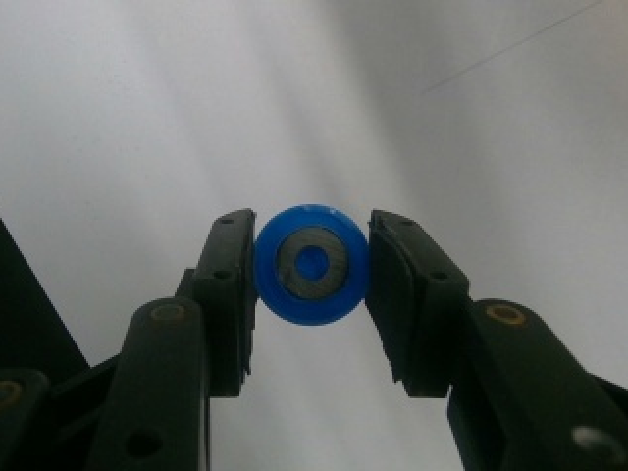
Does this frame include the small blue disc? yes
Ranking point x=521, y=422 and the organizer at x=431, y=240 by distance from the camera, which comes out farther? can't see any organizer
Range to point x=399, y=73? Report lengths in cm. 20.8 cm
